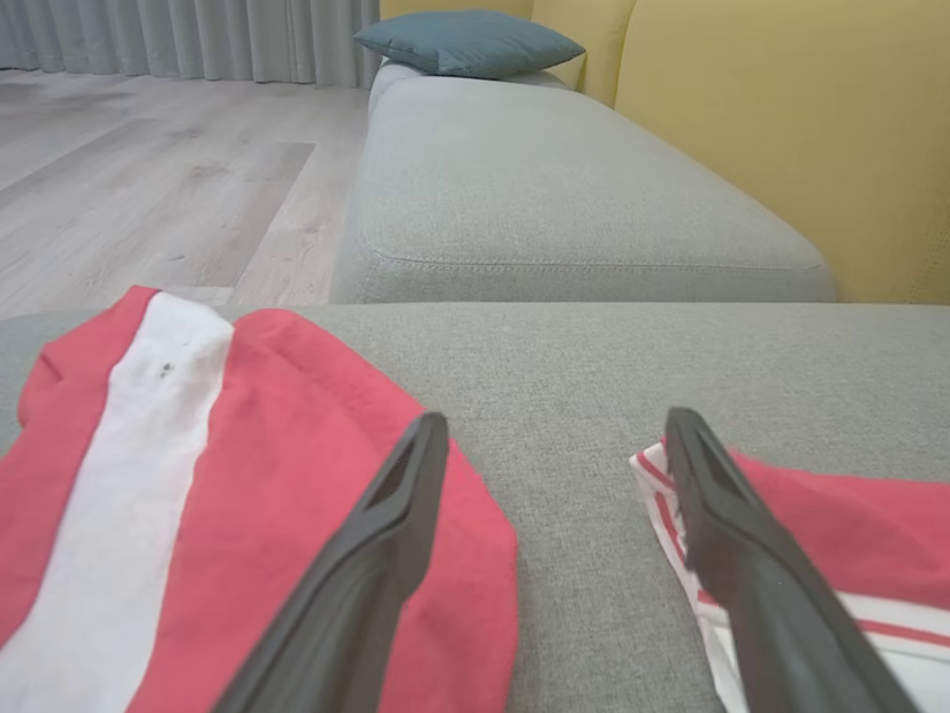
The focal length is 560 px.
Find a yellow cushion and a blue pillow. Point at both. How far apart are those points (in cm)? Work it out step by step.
Yellow cushion: pixel (944, 93), depth ≈ 55.7 cm
Blue pillow: pixel (473, 45), depth ≈ 143.3 cm
Difference across the image ≈ 83.0 cm
Depth difference = 143.3 - 55.7 = 87.6 cm
Total distance = sqrt(difference across the image^2 + depth difference^2) = sqrt(83.0^2 + 87.6^2) = 120.7 cm
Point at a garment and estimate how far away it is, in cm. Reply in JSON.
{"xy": [48, 600], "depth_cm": 14.8}
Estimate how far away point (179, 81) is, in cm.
290.4
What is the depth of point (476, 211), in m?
0.581
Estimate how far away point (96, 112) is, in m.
2.205
